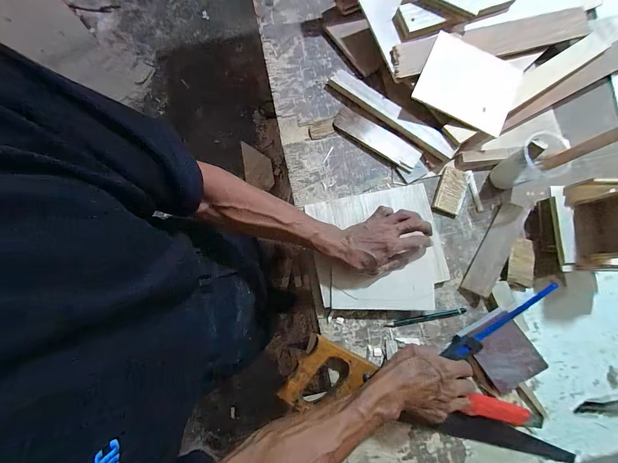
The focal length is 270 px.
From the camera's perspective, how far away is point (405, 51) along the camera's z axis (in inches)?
18.68

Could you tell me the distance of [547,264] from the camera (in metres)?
0.480

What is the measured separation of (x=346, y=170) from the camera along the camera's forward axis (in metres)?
0.495

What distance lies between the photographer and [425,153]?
489 mm

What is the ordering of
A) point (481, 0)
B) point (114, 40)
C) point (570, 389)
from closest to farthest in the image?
point (570, 389) < point (481, 0) < point (114, 40)

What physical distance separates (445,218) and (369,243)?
7.10 inches

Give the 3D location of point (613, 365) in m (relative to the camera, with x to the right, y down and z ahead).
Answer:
(0.503, 0.222, 0.448)

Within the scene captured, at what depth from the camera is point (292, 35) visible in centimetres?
55.4

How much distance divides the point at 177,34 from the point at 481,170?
204.8cm

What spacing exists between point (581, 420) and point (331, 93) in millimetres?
693

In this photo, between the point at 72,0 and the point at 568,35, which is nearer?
the point at 568,35

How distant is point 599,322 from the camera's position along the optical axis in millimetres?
461

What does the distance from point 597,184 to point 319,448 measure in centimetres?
53.4

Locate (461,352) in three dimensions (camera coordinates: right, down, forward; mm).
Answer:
(234, 185, 416)

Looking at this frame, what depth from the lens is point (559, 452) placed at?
421 millimetres

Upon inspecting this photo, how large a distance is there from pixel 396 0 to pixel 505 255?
493 mm

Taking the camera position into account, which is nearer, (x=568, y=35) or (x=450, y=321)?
(x=450, y=321)

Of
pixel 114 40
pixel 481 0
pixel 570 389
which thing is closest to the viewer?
pixel 570 389

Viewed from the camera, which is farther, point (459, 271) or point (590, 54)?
point (590, 54)

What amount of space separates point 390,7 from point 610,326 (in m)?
0.674

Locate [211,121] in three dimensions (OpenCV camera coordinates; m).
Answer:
(-0.566, -0.643, 1.585)

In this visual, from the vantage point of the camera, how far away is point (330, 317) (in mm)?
442

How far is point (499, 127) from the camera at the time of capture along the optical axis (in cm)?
46.9
